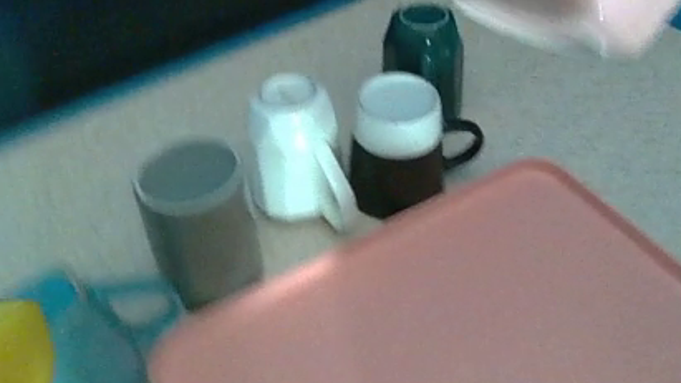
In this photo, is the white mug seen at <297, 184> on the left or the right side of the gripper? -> Left
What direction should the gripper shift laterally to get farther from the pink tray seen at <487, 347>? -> Left
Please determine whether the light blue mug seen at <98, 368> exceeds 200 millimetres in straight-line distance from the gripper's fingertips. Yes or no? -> Yes
